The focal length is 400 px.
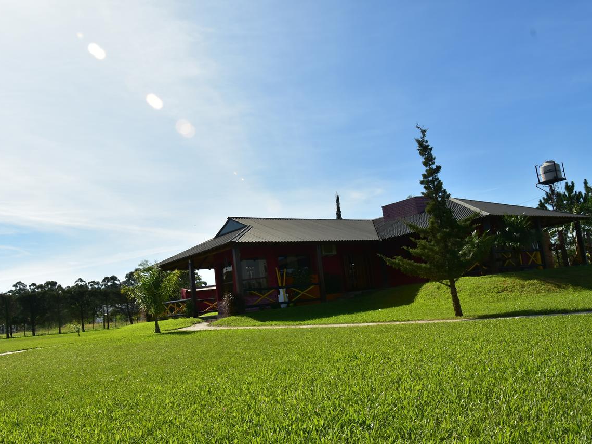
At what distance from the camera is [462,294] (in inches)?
703

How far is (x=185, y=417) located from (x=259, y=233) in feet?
62.0

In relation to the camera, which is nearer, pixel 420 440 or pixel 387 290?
pixel 420 440

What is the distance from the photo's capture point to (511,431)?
309 cm

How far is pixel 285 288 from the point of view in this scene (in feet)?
73.9

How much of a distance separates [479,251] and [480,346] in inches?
281

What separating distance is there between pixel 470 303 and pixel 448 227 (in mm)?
5147

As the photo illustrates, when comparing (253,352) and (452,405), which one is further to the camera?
(253,352)

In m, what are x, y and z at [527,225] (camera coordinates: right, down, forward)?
(13.45, 0.21, 23.43)

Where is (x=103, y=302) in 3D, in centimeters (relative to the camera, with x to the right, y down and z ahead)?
(-2540, 1060, 5313)

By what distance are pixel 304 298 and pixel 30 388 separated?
668 inches

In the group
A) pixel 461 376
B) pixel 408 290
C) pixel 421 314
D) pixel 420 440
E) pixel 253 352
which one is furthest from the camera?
pixel 408 290

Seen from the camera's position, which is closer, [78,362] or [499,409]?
[499,409]

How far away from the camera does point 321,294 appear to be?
887 inches

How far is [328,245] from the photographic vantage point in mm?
26563

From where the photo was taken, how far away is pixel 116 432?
391 centimetres

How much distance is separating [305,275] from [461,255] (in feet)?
38.9

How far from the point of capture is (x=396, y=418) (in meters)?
3.56

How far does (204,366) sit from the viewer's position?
23.3 feet

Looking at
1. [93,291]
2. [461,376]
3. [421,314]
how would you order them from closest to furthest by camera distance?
1. [461,376]
2. [421,314]
3. [93,291]

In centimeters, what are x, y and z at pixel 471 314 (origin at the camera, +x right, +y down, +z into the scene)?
(585, 309, 1350)

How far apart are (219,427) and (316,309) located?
16.1m

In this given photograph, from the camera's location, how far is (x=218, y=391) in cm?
508
